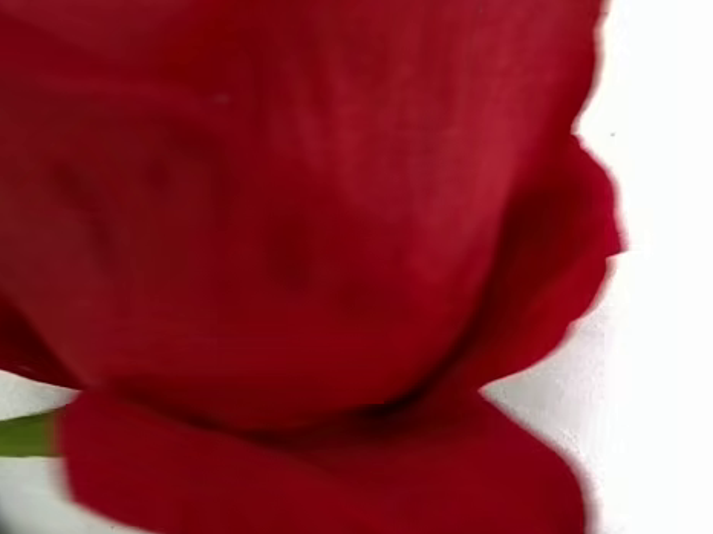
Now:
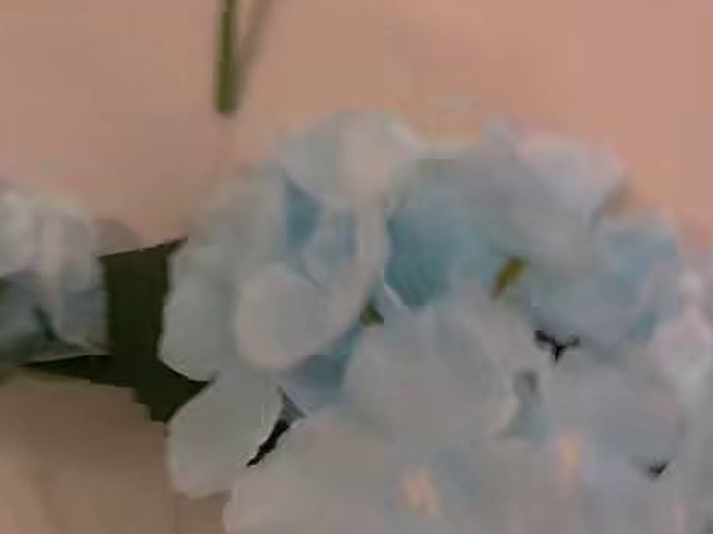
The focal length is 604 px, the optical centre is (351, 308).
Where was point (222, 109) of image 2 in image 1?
out of view
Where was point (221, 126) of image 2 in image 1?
out of view
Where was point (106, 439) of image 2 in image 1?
out of view
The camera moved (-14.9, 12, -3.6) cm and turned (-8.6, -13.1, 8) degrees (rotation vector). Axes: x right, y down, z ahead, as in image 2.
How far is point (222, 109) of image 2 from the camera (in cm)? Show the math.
Match in image 1: out of view, so can't triangulate
Depth by eye ≈ 20.3 cm
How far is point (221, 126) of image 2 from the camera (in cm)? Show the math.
Match in image 1: out of view, so can't triangulate
Depth by eye ≈ 20.4 cm
